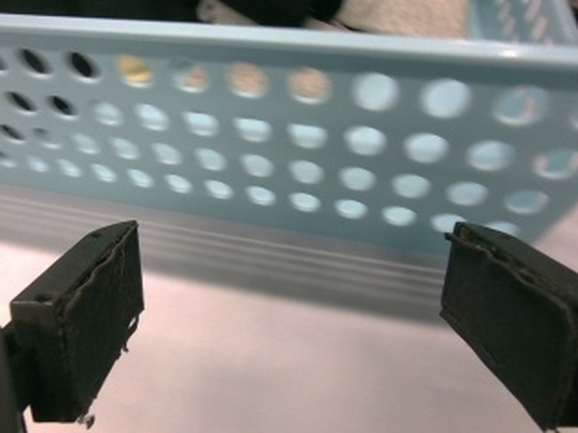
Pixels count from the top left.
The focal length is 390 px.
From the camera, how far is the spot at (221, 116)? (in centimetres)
roughly 10.8 cm
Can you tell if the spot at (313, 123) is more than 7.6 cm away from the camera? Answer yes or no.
yes
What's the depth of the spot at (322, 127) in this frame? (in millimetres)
roughly 105 mm
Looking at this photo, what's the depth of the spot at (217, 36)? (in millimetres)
roughly 85 mm
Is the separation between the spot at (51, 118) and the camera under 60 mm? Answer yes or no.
no
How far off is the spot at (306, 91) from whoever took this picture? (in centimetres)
roughly 9.6 cm
